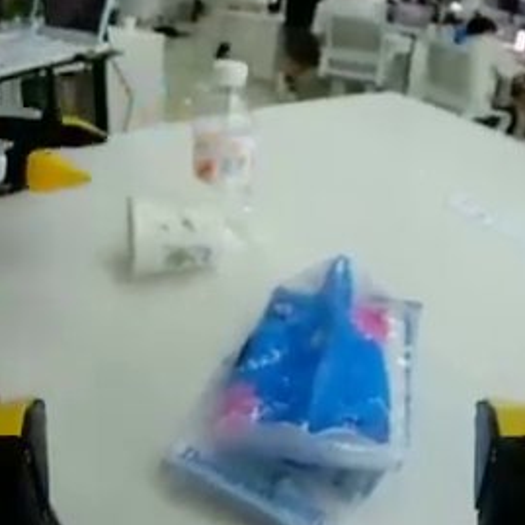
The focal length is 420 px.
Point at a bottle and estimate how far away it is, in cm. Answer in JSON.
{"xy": [223, 129], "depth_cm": 37.5}
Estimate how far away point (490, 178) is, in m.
0.670
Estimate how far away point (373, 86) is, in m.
2.842
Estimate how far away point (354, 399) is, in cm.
20.6
